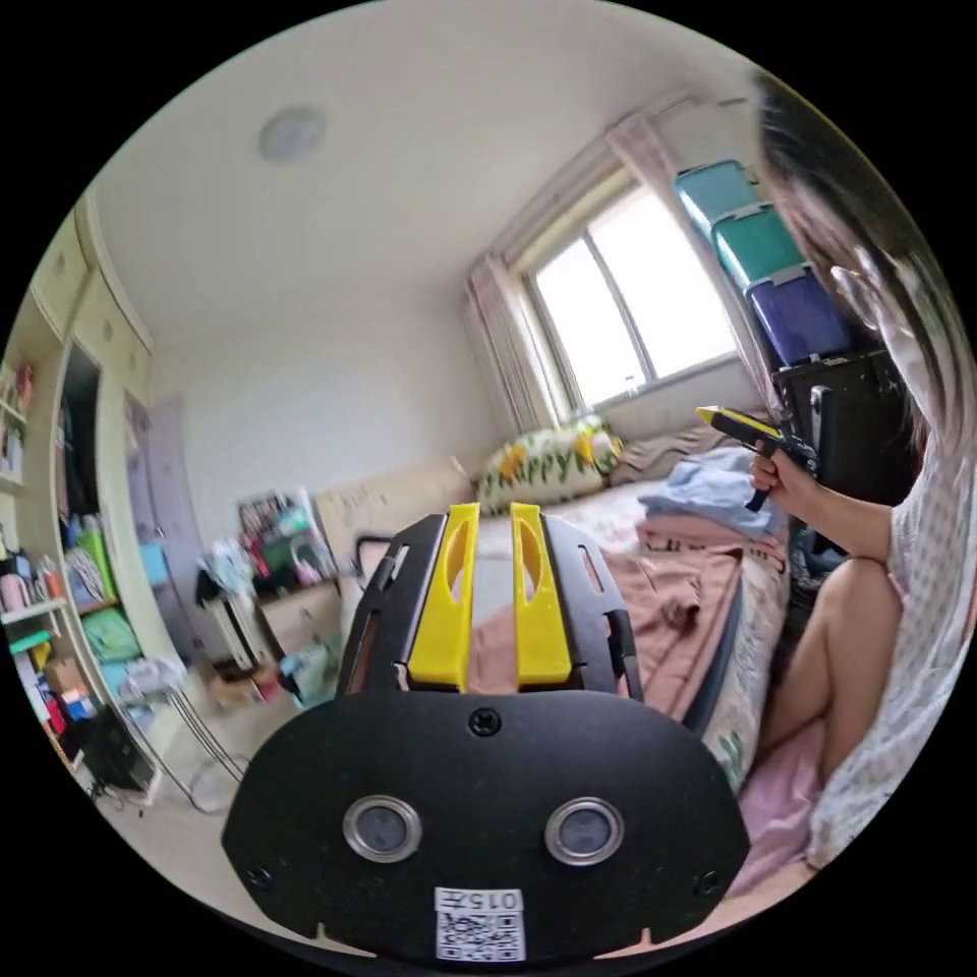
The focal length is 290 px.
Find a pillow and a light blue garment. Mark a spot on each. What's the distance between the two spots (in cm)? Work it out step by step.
Pillow: at (568, 463), depth ≈ 199.1 cm
Light blue garment: at (713, 486), depth ≈ 71.5 cm
Offset in the image plane ≈ 25.0 cm
Depth offset = 199.1 − 71.5 = 127.6 cm
Distance = √(offset in the image plane² + depth offset²) = √(25.0² + 127.6²) = 130.0 cm
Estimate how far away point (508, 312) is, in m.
2.68
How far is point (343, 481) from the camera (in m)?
2.60
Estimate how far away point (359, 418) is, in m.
2.74
